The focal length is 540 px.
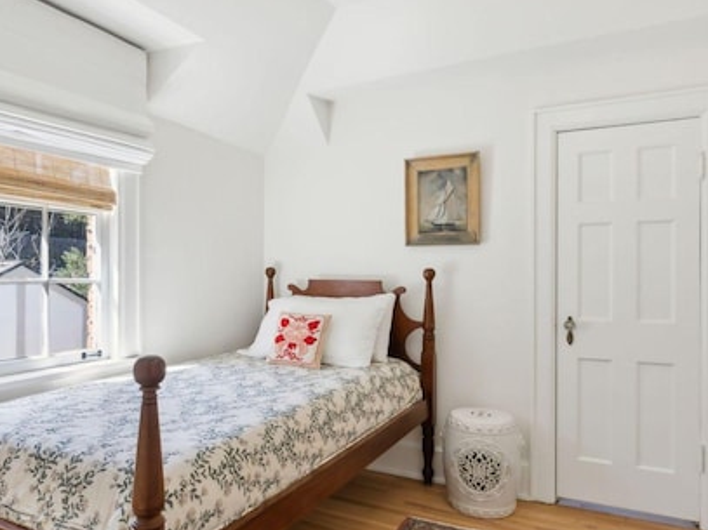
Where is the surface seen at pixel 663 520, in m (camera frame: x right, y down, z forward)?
(1.45, 1.21, 2.61)

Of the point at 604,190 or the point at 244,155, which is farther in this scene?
the point at 244,155

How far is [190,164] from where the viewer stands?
3.02m

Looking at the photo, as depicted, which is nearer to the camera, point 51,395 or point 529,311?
point 51,395

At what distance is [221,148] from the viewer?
3.27m

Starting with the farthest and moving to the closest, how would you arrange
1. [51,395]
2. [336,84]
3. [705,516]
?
[336,84]
[705,516]
[51,395]

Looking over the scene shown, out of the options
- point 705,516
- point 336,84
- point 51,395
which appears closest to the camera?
point 51,395

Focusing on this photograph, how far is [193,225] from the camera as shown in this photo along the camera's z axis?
3.05 meters

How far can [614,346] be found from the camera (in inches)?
107

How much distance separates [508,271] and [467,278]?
226 mm

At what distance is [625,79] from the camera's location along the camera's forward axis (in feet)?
8.99

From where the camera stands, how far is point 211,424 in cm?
166

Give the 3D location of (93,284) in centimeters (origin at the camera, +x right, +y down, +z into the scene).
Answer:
(-127, 9, 255)

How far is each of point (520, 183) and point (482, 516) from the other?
1684mm

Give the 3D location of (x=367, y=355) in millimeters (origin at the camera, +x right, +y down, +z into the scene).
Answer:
(64, 467, 2775)

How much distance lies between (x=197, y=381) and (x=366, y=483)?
1255 millimetres

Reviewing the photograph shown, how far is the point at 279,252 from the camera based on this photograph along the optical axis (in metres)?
3.61

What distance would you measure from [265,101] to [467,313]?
1691 millimetres

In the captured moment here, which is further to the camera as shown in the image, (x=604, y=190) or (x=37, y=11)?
(x=604, y=190)

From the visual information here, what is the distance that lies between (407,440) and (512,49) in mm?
2140

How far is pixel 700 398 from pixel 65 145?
3040 millimetres

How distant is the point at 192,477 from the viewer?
134 cm

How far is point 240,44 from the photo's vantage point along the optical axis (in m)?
2.71
